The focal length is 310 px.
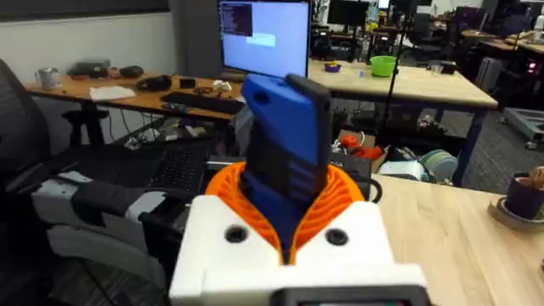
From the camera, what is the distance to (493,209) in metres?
0.742

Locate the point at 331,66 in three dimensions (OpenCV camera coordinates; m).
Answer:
(0.438, -0.640, 2.442)

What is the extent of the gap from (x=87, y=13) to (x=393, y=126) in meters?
2.388

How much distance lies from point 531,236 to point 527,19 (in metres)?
5.654

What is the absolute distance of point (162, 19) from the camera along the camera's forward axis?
2.952 metres

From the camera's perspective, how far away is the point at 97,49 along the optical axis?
7.508ft

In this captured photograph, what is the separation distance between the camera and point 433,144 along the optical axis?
2.170 metres

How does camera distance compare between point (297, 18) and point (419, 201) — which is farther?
point (297, 18)

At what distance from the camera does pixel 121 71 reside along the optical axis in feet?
6.563

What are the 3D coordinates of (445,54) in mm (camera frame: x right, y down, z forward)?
(2970, -1627, 5406)

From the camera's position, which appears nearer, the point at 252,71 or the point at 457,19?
the point at 252,71

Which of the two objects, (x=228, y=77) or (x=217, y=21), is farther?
(x=217, y=21)

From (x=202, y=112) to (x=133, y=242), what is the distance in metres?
1.152

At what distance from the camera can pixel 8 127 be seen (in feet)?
4.585

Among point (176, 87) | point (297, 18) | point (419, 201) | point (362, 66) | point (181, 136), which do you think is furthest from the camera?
point (181, 136)

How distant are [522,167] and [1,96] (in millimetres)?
3742

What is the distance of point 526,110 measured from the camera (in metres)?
3.725

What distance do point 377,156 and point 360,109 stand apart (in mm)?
2130

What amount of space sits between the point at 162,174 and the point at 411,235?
0.620m

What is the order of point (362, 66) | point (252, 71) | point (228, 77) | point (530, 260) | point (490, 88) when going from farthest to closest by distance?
point (490, 88), point (362, 66), point (228, 77), point (252, 71), point (530, 260)

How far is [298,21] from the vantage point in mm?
1322

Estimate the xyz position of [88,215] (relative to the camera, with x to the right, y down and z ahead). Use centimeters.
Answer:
(-24.3, 8.8, 40.4)

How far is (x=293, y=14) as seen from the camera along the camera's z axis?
4.340ft
